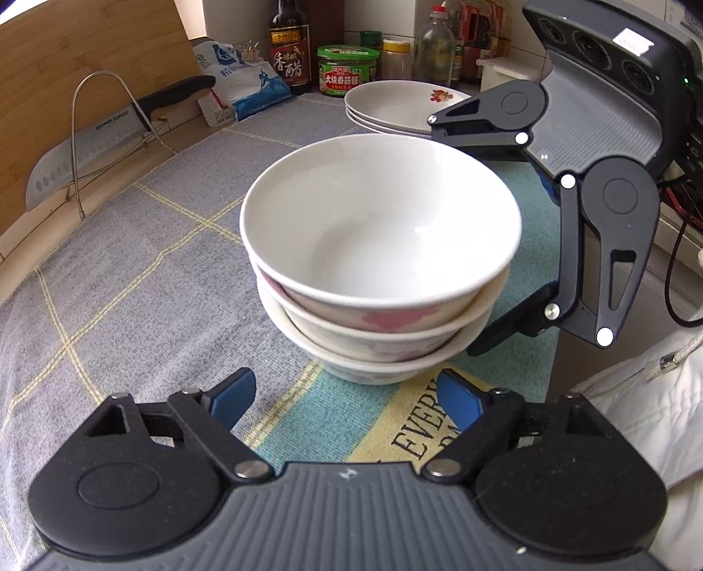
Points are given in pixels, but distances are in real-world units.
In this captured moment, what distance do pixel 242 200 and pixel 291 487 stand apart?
26.2 cm

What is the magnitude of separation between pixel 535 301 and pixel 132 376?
0.219 metres

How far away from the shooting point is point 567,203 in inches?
4.88

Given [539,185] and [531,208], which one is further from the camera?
[539,185]

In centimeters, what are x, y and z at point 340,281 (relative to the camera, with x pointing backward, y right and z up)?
(-15.6, -0.4, 0.6)

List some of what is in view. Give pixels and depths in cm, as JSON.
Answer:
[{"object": "stacked bowls", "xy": [378, 264], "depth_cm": 16.1}]

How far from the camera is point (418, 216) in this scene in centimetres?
16.2

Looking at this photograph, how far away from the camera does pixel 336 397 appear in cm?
15.7

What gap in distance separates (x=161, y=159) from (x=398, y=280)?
0.367 meters

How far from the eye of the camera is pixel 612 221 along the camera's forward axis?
10.6 centimetres

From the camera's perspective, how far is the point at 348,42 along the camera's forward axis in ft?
1.701

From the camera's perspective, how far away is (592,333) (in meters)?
0.108

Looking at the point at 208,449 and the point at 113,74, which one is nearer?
the point at 208,449

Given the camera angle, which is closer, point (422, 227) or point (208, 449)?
point (208, 449)

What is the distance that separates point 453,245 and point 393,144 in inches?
2.36

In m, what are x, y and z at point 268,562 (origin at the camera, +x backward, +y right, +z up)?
(-0.034, -0.011, -0.038)

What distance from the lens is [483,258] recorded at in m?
0.124

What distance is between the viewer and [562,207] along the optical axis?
0.414 feet
